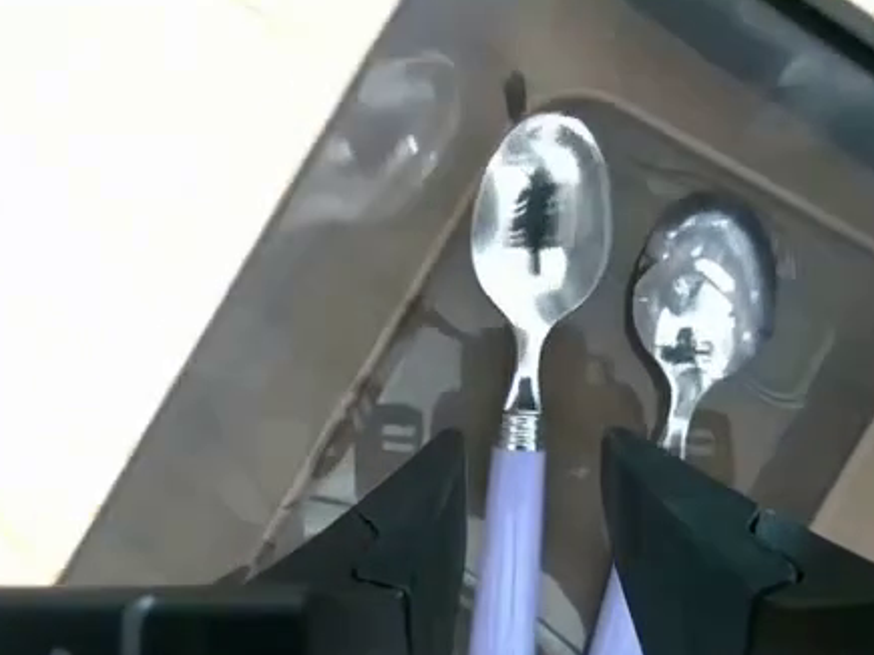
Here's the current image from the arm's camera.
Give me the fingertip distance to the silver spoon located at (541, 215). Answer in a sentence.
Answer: I estimate 70 millimeters.
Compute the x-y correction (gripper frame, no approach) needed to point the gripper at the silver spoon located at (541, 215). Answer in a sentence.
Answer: You'd move 4 millimeters to the right and 28 millimeters up.
